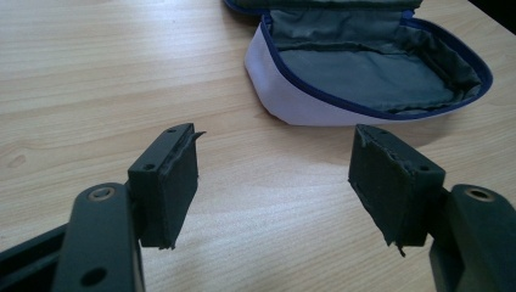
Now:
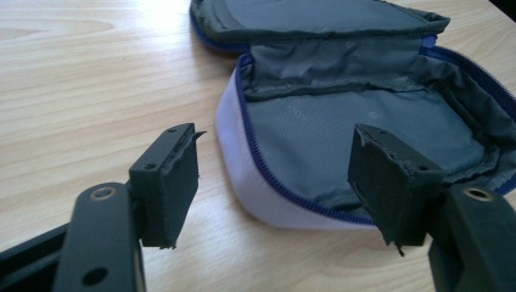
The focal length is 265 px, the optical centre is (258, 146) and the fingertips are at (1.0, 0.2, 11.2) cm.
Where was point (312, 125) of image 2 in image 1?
[318, 70]
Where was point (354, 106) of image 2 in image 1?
[350, 60]
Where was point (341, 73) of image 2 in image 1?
[339, 37]
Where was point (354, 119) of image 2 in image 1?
[350, 69]
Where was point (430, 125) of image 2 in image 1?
[410, 76]
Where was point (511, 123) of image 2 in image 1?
[471, 70]
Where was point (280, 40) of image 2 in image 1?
[292, 7]
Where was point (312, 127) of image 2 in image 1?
[318, 71]
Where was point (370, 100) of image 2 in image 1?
[362, 57]
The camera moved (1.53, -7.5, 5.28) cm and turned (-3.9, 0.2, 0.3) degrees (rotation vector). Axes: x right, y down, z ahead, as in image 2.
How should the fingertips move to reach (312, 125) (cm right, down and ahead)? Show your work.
In image 1: (318, 70)
Lens distortion: small
Corrected for the turn = (318, 70) rotated by (3.9, -0.2, -0.3) degrees = (318, 50)
Shift in y = 50 - 125 = -75 px
Pixels from centre = 50 - 146 = -96 px
Depth = (focal length × move down - pixels from centre × move ahead) / shift = (265 × (-7.5) - (-96) × 5.28) / (-75) = (-1987.5 - (-506.88)) / (-75) = -1480.62 / (-75) = 19.7 cm
Right of the camera = (x - centre x) × depth / focal length = (312 - 258) × 19.7 / 265 = 4.0 cm
Down from the camera = (y - centre y) × depth / focal length = (125 - 146) × 19.7 / 265 = -1.6 cm
From the fingertips = (right, down, depth) - fingertips = (4.0, -1.6, 19.7) - (1.0, 0.2, 11.2) = (3.0, -1.8, 8.5) cm
Would the fingertips close on that exact spot? no
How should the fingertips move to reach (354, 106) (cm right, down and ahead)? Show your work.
In image 1: (350, 60)
Lens distortion: small
Corrected for the turn = (350, 60) rotated by (3.9, -0.2, -0.3) degrees = (351, 39)
Shift in y = 39 - 106 = -67 px
Pixels from centre = 39 - 146 = -107 px
Depth = (focal length × move down - pixels from centre × move ahead) / shift = (265 × (-7.5) - (-107) × 5.28) / (-67) = (-1987.5 - (-564.96)) / (-67) = -1422.54 / (-67) = 21.2 cm
Right of the camera = (x - centre x) × depth / focal length = (354 - 258) × 21.2 / 265 = 7.7 cm
Down from the camera = (y - centre y) × depth / focal length = (106 - 146) × 21.2 / 265 = -3.2 cm
From the fingertips = (right, down, depth) - fingertips = (7.7, -3.2, 21.2) - (1.0, 0.2, 11.2) = (6.7, -3.4, 10.0) cm
Would the fingertips close on that exact spot? no
